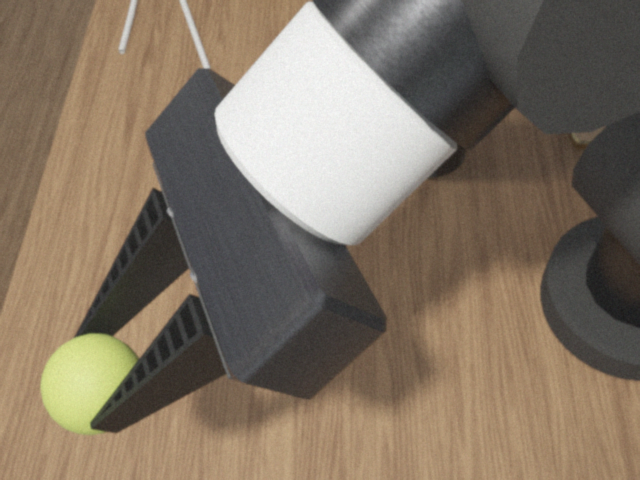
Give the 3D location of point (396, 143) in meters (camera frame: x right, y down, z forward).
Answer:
(0.023, -0.029, 0.214)

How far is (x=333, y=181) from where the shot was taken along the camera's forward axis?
8.58 inches

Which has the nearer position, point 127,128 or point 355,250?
point 355,250

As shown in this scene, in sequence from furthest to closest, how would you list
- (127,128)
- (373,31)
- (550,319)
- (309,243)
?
(127,128) > (550,319) > (309,243) > (373,31)

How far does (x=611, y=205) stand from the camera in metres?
0.437

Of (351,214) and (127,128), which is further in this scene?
(127,128)

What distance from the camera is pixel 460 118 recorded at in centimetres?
21.2

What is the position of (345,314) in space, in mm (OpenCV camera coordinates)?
(7, 22, 209)

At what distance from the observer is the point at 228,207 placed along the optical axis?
0.782ft

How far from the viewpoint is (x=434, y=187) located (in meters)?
0.627

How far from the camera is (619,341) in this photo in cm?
50.4

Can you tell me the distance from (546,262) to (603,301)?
7.6 centimetres

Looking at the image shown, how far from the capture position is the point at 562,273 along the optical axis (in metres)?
0.535

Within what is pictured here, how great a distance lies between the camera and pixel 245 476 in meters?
0.501

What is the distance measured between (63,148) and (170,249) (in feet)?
1.437

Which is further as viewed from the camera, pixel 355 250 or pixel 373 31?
pixel 355 250

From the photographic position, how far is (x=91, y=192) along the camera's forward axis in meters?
0.643

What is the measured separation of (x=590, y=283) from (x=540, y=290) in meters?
0.047

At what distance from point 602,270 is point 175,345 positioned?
352mm

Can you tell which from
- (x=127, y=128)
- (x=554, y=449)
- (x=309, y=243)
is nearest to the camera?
(x=309, y=243)

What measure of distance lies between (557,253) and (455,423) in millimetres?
149

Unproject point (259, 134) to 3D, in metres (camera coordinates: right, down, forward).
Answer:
(-0.018, -0.032, 0.219)

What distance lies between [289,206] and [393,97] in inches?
1.78
